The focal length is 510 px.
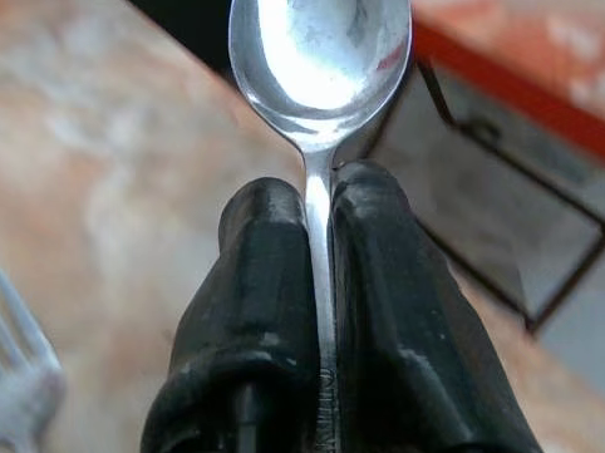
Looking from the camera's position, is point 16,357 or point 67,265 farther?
point 67,265

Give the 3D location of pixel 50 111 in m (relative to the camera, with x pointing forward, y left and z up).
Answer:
(0.219, 0.110, 0.050)

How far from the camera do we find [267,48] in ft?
0.38

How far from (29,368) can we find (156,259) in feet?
0.15

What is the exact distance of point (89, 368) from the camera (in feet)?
0.44

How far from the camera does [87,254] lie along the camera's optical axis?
162 mm

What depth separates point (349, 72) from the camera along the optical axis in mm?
113

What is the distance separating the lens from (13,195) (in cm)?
18.5

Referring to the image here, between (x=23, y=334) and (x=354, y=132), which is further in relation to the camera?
(x=23, y=334)

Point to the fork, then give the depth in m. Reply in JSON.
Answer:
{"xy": [6, 374], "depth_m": 0.134}

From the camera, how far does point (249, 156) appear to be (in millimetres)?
187

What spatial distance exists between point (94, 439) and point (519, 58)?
0.19 m

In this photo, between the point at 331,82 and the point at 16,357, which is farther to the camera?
the point at 16,357

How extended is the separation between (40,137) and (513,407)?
20.4 centimetres

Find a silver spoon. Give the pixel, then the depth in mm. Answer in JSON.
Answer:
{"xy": [319, 37], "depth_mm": 114}

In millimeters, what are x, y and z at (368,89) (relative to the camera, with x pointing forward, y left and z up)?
(112, -14, 30)

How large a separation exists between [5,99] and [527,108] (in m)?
0.23

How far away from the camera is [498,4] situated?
0.22 metres

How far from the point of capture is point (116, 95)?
22.3 cm
